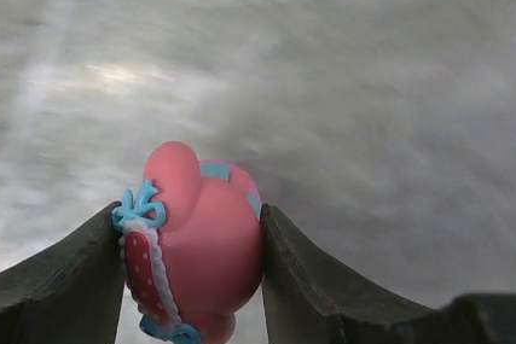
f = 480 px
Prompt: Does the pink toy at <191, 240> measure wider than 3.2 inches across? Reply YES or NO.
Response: NO

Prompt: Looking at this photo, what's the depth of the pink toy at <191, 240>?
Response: approximately 0.122 meters

